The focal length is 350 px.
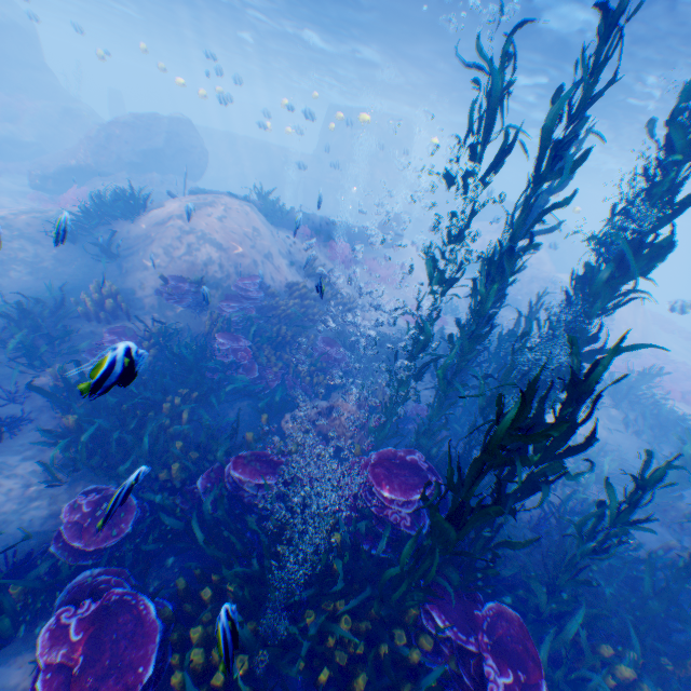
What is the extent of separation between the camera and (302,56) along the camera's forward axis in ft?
93.1

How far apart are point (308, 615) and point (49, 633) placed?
2578 mm

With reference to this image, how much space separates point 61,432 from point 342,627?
5920mm

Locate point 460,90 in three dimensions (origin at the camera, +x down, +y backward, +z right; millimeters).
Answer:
(-18661, -25250, 8404)

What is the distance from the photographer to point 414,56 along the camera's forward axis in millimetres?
21297

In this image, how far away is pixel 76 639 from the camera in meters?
3.39

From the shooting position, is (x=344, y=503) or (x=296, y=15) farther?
(x=296, y=15)

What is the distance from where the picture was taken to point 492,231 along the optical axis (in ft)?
90.2

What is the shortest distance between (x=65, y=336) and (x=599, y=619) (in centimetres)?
1262

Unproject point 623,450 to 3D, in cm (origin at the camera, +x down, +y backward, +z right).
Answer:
(316, -1038, 835)

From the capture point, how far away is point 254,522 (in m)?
5.20

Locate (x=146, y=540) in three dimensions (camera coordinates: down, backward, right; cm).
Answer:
(290, -513, -296)

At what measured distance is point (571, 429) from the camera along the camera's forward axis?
10.6ft

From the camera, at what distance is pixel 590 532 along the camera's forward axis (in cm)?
472

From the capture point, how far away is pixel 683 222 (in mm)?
68250

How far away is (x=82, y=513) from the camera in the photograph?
4887 mm

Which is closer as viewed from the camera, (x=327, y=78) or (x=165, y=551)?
(x=165, y=551)

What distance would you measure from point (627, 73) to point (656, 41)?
3529mm

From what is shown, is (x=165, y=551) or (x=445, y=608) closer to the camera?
(x=445, y=608)

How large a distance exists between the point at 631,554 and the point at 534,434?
286 inches

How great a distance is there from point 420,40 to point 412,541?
24062 mm

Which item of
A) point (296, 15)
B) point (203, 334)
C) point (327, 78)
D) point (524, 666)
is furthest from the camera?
point (327, 78)

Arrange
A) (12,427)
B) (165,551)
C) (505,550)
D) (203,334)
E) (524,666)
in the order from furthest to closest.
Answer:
(203,334), (12,427), (505,550), (165,551), (524,666)
